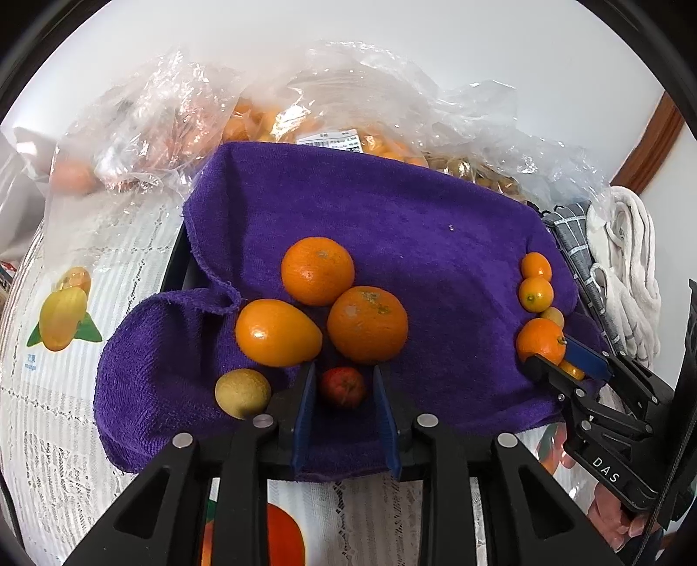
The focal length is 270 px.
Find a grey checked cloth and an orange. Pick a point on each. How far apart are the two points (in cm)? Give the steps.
Grey checked cloth: pixel (567, 220), depth ≈ 25.9 cm
Orange: pixel (318, 272), depth ≈ 13.4 cm
Difference across the image ≈ 33.3 cm
Depth difference = 25.9 − 13.4 = 12.5 cm
Straight-line distance = √(difference across the image² + depth difference²) = √(33.3² + 12.5²) = 35.6 cm
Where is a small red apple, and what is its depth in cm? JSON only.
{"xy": [342, 385], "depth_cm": 11.6}
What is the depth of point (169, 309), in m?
0.101
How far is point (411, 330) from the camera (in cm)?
16.0
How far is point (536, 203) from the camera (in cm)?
31.6
